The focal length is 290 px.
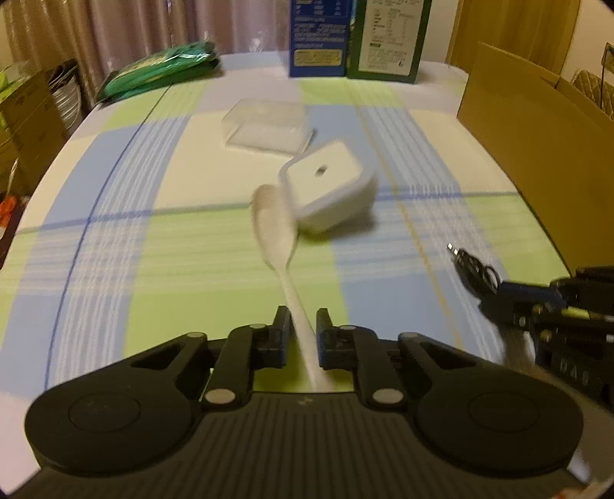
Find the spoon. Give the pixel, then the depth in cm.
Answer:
[282,250], 20.2 cm

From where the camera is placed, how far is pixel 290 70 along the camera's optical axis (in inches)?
15.08

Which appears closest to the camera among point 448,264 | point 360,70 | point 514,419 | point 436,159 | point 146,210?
point 514,419

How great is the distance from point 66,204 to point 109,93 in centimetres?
24.7

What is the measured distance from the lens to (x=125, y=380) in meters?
0.058

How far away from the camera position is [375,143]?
28.8 cm

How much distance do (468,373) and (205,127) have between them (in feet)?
1.096

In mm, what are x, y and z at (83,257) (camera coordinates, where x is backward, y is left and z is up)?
(-188, 186, -10)

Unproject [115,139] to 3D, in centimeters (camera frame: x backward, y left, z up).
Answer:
(-29.0, 24.3, 13.7)

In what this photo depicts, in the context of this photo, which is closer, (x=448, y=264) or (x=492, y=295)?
(x=492, y=295)

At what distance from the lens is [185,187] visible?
0.781 ft

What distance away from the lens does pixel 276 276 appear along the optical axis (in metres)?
0.189

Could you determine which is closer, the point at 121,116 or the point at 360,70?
the point at 121,116

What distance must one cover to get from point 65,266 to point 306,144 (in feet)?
0.850

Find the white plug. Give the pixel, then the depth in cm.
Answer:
(330, 190), 18.8 cm

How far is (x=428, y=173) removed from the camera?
26.3 cm

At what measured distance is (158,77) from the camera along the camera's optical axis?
366 mm

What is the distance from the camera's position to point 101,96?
336 mm
